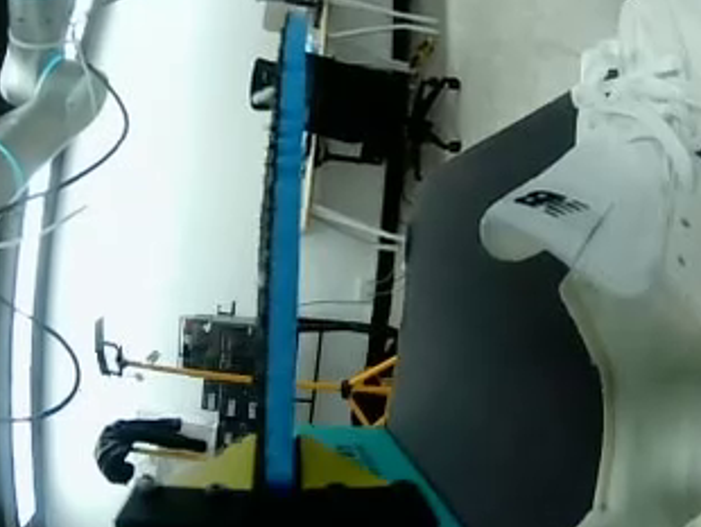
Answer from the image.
Query: Which has more distance from the camera: the spot at pixel (154, 227) or the spot at pixel (505, 446)?
Result: The spot at pixel (154, 227)
Query: Find the distance between the spot at pixel (236, 360) and the camera. Round it. Don't use digits.
Result: Two hundred seventy-one centimetres
Query: Find the distance between the spot at pixel (240, 159) and the camera. Round it. Don't use digits.
Result: Three hundred eleven centimetres
Query: Depth estimate for the spot at pixel (48, 347), please. Round it. Don't use digits.
Result: Two hundred eighty-seven centimetres
Query: Range to the spot at pixel (215, 132)? Round it. Don't use digits.
Result: Three hundred seven centimetres
